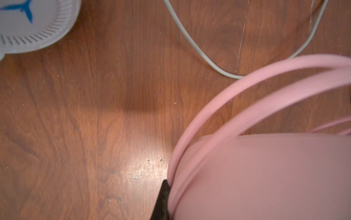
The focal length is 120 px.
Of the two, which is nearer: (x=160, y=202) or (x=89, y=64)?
(x=160, y=202)

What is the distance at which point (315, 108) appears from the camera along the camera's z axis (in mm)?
200

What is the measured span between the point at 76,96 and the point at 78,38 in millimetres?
54

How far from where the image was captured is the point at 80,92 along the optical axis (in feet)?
0.432

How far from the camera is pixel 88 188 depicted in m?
0.152

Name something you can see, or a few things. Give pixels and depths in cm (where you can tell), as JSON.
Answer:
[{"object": "white headphones", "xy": [28, 25], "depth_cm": 8.1}, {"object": "pink headband", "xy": [246, 85]}]

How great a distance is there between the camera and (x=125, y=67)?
0.444 ft

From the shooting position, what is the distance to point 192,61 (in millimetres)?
148

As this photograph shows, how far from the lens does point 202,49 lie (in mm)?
148

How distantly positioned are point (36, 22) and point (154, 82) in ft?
0.316

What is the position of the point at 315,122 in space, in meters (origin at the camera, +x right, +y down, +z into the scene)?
(0.239, 0.014, 0.206)

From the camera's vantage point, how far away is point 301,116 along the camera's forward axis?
197mm

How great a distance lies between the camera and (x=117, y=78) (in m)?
0.136

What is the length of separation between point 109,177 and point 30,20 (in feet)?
0.498

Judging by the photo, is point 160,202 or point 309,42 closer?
point 160,202

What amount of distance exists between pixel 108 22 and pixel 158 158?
15.4 centimetres

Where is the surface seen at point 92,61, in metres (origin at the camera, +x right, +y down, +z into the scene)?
(-0.084, -0.050, 0.128)
